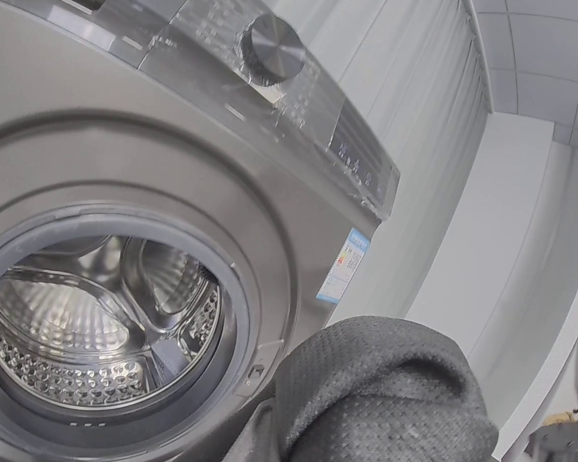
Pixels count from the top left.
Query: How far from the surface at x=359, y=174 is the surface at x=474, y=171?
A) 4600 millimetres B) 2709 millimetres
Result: B
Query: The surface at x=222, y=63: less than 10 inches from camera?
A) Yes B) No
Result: A
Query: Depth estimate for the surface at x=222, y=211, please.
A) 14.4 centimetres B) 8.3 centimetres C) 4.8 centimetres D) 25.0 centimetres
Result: D
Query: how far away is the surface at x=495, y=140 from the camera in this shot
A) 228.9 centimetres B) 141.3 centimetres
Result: A
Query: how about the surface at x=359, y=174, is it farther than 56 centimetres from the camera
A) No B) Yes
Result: A
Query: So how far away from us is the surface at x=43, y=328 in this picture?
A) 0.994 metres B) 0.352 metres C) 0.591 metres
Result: B
